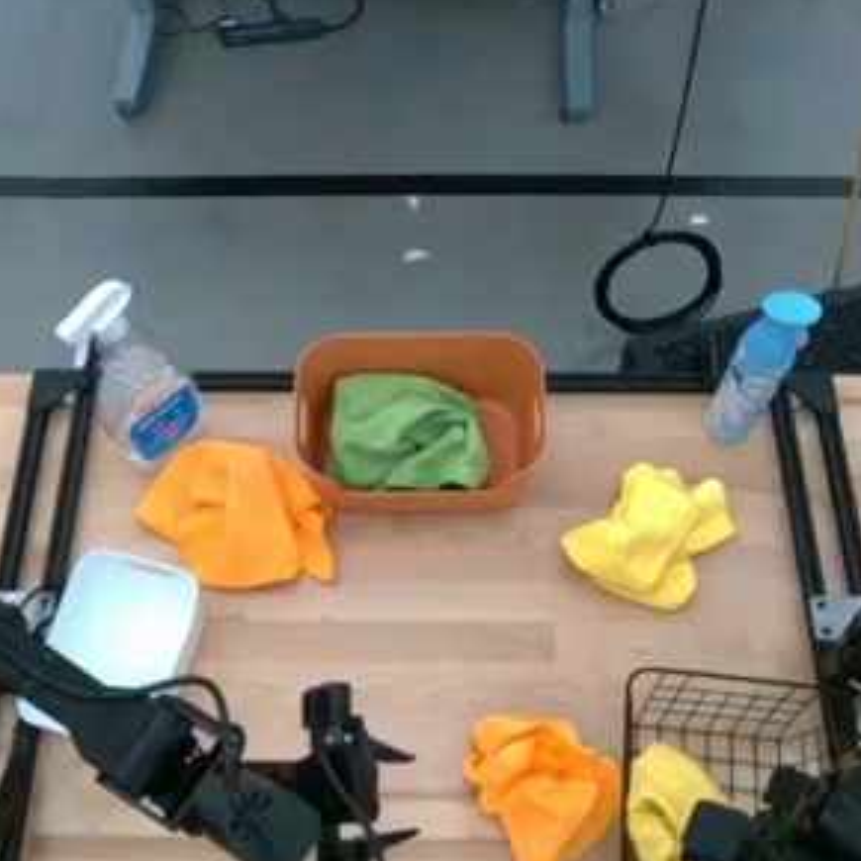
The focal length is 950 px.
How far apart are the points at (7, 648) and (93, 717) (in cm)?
7.5
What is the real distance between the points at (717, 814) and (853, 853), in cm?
16.8
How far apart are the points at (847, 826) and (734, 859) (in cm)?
15.5
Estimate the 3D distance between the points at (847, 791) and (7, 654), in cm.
57.6
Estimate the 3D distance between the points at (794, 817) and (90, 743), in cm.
49.0
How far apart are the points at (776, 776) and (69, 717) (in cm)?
59.1
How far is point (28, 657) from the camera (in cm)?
65.3
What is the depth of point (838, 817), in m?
0.63
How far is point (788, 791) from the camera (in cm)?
81.6
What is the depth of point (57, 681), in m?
0.66
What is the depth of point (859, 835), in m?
0.62
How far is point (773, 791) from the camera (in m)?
0.82
